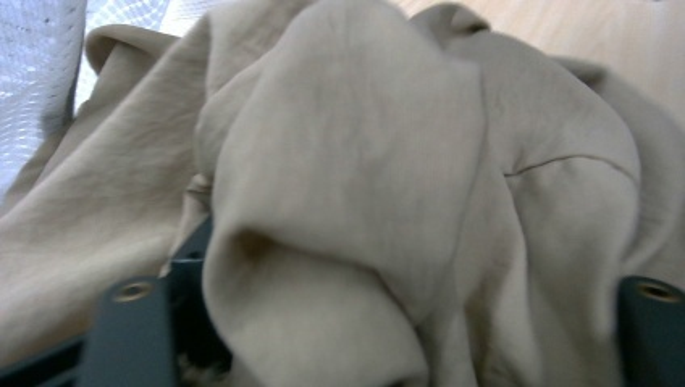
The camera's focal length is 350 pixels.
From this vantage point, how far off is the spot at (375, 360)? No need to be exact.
I'd say 2 inches.

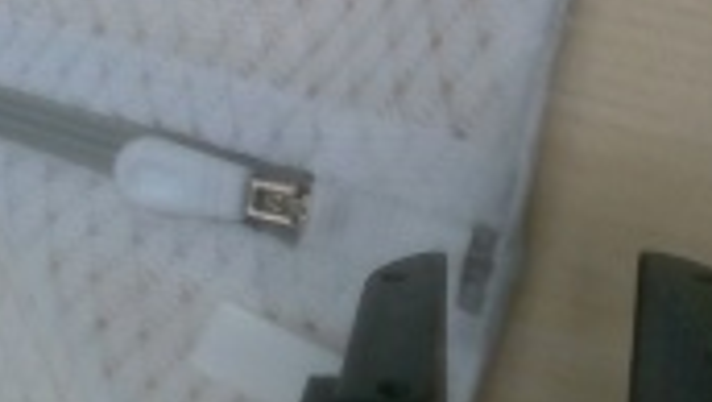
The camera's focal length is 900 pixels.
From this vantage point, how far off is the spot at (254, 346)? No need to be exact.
I'd say 6 inches.

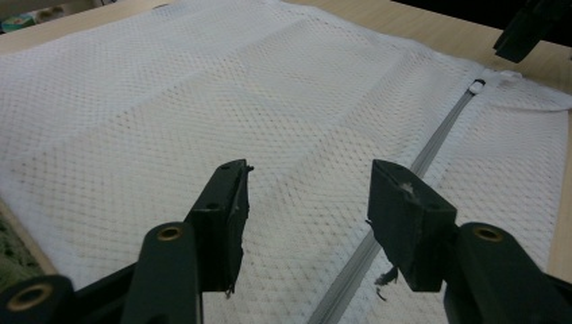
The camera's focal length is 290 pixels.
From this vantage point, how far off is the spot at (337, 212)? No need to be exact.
I'd say 7 inches.

